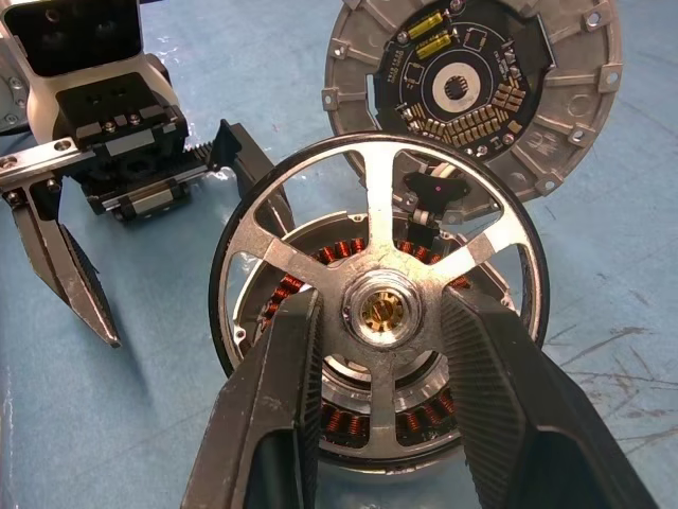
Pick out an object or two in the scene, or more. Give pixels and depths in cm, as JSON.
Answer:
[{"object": "lid", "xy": [473, 93], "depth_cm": 13.5}, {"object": "rotor", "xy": [380, 308], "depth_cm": 9.6}]

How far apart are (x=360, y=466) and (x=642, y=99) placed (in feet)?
0.86

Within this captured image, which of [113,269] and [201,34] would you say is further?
[201,34]

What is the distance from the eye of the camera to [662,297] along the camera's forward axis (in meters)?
0.17

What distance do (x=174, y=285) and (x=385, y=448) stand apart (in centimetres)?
12.3

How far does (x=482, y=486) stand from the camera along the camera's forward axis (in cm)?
7.3

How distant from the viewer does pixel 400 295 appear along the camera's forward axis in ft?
0.31

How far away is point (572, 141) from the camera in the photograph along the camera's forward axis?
126 millimetres

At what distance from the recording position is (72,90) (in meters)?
0.18

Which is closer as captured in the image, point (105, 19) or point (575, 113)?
point (575, 113)

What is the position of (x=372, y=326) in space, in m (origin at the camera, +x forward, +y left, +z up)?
(0.096, -0.009, -0.016)

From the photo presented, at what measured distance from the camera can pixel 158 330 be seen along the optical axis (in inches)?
7.02

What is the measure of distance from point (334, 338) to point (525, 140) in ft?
0.30

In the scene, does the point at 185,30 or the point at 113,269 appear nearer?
the point at 113,269

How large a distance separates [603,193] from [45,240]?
0.25 meters

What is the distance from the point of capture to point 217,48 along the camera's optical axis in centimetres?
32.1

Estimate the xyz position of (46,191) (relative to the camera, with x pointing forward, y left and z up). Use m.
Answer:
(0.166, 0.116, 0.026)

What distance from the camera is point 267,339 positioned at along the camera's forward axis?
74 millimetres
